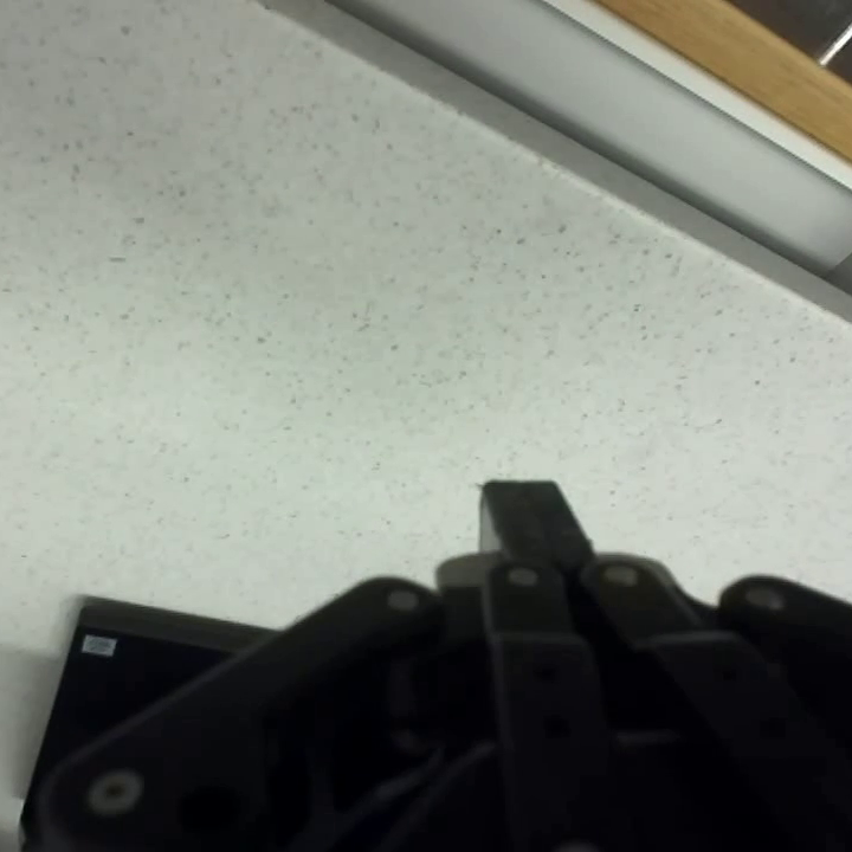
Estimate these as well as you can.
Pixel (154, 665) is 0.8 inches above the work surface.
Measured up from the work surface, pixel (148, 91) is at 0.0 inches.
